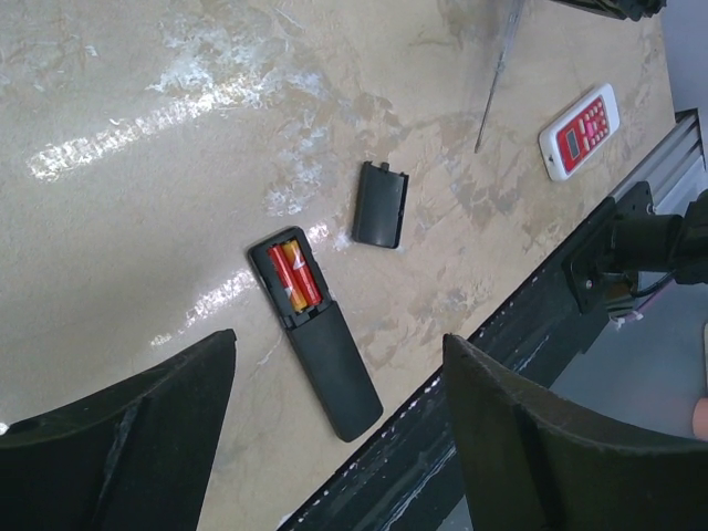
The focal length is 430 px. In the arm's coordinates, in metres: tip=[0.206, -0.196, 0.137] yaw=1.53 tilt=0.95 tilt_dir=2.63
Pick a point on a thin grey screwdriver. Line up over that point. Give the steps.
Thin grey screwdriver: at (507, 43)
Where the gripper would land: (228, 304)
Gap right in the picture ~ 0.248 m
Gap up in the picture ~ 0.218 m
Picture right, in the arm's axes = (cos(yaw), sin(yaw)) = (cos(1.53), sin(1.53)) = (0.041, 0.999)
Picture up, in the arm's axes = (-sin(yaw), cos(yaw)) = (-0.999, 0.041)
Move = gap right * picture right + gap up * picture up = 0.248 * (0.041, 0.999) + 0.218 * (-0.999, 0.041) = (-0.208, 0.257) m
Target = tip + move = (0.206, -0.196) + (-0.208, 0.257) = (-0.002, 0.061) m
Length of the move = sqrt((-0.208)**2 + 0.257**2) = 0.331 m
Already lined up (within 0.02 m)? 0.331 >= 0.02, so no
